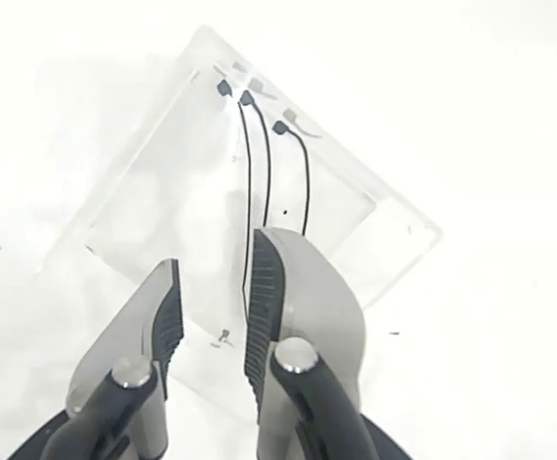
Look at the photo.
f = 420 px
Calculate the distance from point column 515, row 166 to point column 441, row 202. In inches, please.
1.1 inches
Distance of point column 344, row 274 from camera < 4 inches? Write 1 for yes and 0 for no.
0
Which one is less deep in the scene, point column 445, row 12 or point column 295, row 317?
point column 295, row 317
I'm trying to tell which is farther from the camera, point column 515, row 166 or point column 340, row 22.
point column 515, row 166
